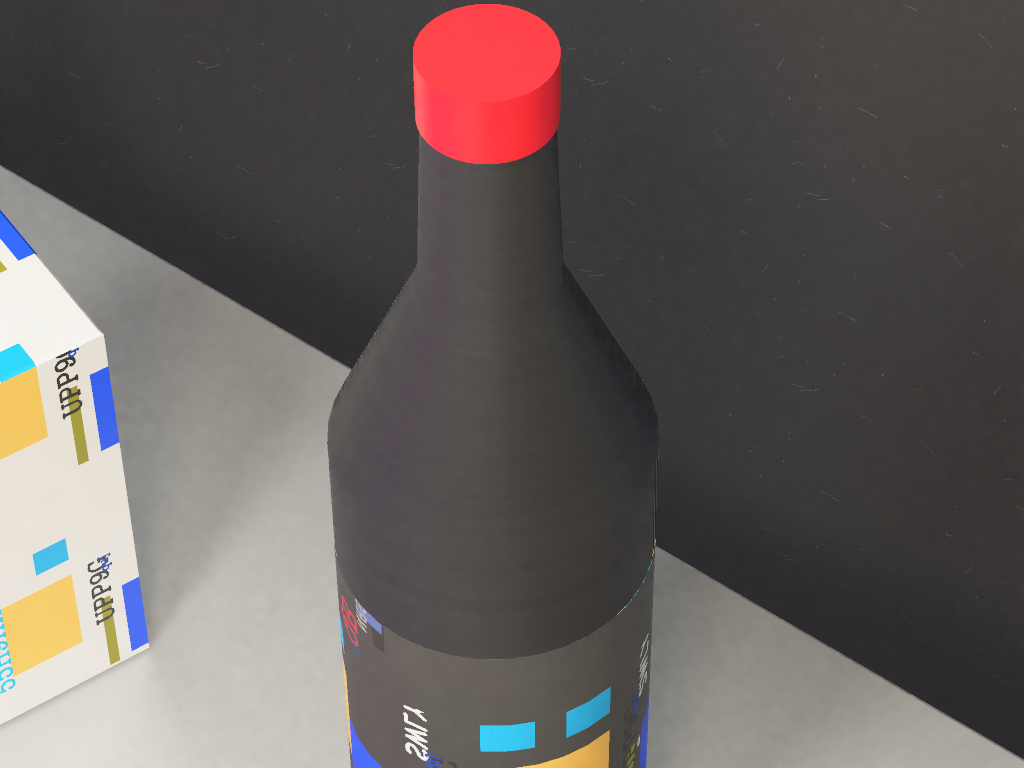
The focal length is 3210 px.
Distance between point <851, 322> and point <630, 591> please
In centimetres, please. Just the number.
32.4
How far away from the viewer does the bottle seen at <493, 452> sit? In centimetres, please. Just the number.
69.9
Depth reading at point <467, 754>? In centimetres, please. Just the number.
76.4
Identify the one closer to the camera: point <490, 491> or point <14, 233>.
point <490, 491>
